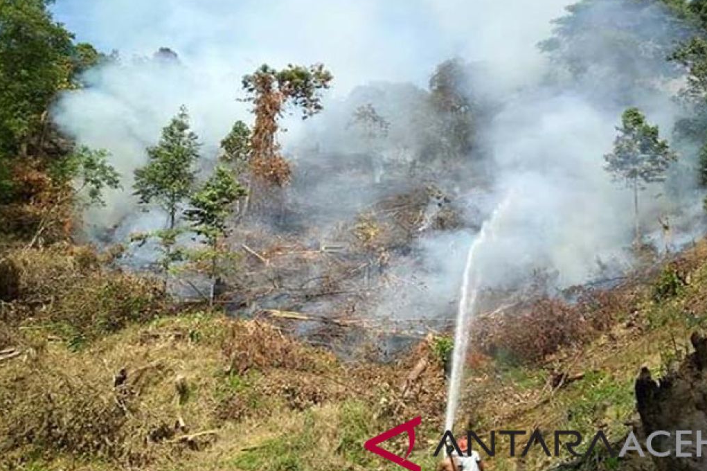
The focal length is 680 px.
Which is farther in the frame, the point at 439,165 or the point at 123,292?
the point at 439,165

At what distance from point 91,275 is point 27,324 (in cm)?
208

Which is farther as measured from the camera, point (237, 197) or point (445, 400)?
point (237, 197)

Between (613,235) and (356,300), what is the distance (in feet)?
31.3

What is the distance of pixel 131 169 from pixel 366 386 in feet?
55.3

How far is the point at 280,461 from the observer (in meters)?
9.22

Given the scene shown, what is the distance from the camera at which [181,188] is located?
1846 centimetres

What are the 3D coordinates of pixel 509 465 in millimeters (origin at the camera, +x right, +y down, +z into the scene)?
(2013, 2954, 8846)

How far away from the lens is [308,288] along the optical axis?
15.9 m

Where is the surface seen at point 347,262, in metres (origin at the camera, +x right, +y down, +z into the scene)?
(-0.14, 0.69, 17.25)

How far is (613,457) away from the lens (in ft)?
22.9

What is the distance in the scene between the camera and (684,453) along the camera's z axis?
12.9 feet

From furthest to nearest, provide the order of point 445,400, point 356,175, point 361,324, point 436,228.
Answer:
1. point 356,175
2. point 436,228
3. point 361,324
4. point 445,400

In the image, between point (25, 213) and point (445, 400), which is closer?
point (445, 400)

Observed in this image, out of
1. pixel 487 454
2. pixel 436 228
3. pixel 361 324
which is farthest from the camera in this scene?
pixel 436 228

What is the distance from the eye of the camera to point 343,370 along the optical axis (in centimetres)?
1260

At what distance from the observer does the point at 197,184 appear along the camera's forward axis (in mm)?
20997

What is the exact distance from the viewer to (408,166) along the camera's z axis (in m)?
29.5

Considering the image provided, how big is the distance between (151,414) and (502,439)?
5.03 m

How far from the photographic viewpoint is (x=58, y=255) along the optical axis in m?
16.6

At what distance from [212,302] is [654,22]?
22483mm

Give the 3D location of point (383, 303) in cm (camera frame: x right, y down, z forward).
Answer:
(68, 152, 1537)

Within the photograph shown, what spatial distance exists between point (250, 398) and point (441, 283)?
21.9 ft
